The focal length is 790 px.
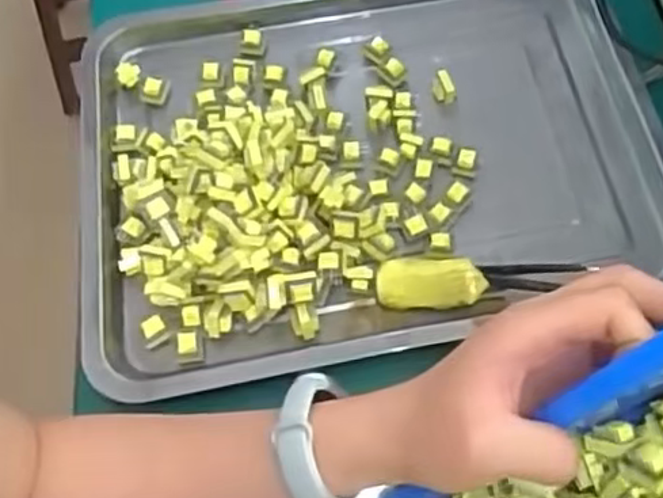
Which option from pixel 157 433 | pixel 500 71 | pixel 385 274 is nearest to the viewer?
pixel 157 433

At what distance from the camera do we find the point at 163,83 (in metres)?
0.57

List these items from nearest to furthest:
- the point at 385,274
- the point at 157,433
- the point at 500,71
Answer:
1. the point at 157,433
2. the point at 385,274
3. the point at 500,71

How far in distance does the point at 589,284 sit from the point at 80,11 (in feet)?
4.74

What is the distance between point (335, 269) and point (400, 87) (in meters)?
0.16

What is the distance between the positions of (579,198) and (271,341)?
0.23 metres

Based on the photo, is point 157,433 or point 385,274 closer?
point 157,433

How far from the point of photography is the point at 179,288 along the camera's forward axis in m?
0.50

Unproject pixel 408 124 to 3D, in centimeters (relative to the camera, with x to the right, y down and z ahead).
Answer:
(5.4, -8.8, 54.3)

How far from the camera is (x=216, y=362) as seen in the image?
497 millimetres

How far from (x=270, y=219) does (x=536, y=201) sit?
0.588 ft

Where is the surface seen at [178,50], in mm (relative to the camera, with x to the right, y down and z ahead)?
(-115, -150, 589)

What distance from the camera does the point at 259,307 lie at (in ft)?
1.61

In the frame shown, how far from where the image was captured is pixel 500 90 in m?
0.56

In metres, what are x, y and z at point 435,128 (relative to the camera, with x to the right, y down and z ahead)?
(0.075, -0.088, 0.559)

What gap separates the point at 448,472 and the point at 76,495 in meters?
0.19

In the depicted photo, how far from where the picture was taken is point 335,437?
0.37 meters

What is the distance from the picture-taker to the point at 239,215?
0.49 metres

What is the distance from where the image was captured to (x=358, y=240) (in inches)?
20.03

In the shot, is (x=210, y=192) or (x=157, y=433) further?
(x=210, y=192)

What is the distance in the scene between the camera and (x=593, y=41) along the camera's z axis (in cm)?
57.4

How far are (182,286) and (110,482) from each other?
0.13 metres

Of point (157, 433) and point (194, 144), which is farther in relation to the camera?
point (194, 144)
